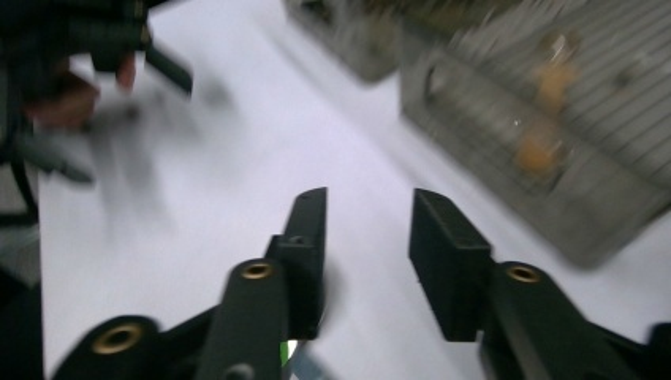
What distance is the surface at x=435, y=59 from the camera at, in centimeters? The surface at x=435, y=59 sits about 17cm away.
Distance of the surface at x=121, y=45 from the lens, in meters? It's 0.24m away.
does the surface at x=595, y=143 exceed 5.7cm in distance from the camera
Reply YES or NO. YES
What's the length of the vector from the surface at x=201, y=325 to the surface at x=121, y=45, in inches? roughly 10in
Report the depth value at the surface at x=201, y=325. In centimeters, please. Roughly 7cm from the viewpoint.
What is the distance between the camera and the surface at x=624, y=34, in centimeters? Maybe 25cm.
